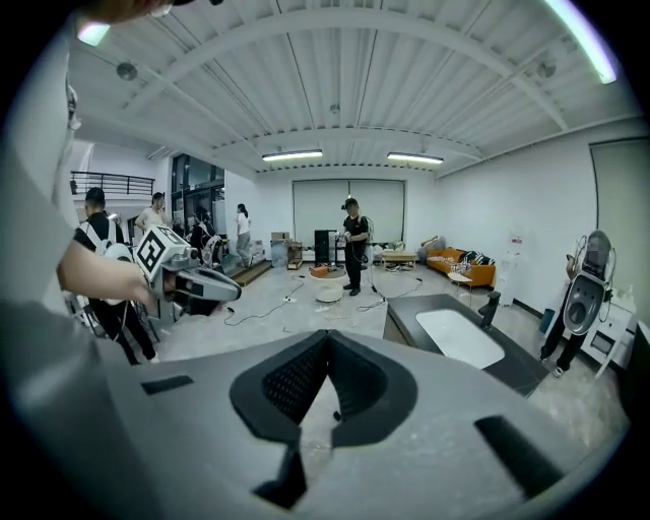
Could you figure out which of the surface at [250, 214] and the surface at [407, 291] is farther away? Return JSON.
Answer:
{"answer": "surface at [250, 214]"}
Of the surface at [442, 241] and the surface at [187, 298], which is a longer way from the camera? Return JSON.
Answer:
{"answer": "surface at [442, 241]"}
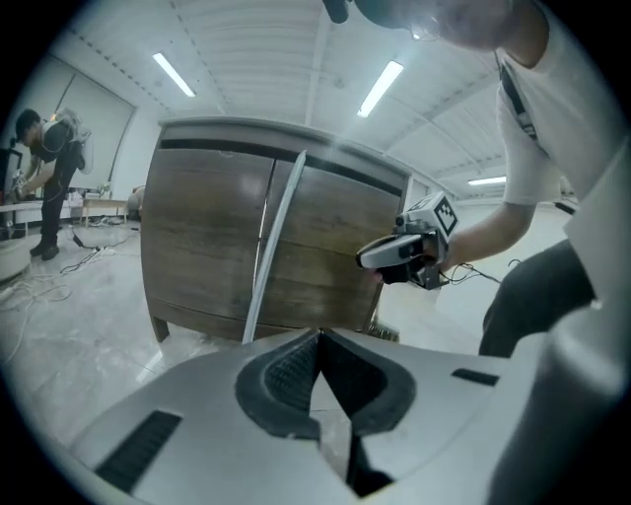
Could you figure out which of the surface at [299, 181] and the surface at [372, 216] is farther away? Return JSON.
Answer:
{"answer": "surface at [372, 216]"}
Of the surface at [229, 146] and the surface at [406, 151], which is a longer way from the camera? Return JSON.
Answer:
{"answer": "surface at [406, 151]"}
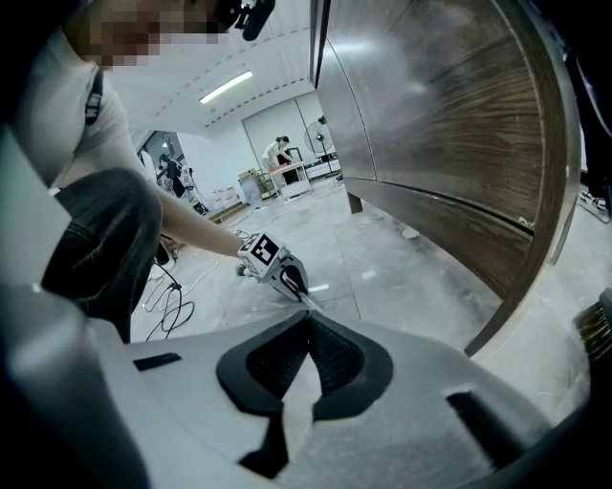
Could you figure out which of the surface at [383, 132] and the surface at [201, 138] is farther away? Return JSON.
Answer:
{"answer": "surface at [201, 138]"}
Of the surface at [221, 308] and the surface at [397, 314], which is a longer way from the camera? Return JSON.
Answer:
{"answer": "surface at [221, 308]"}
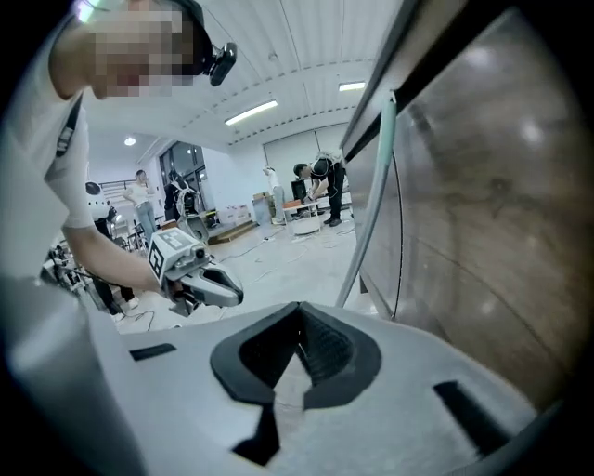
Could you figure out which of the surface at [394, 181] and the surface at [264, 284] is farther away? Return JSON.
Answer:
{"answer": "surface at [264, 284]"}
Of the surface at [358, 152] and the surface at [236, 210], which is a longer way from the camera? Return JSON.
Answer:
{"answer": "surface at [236, 210]"}
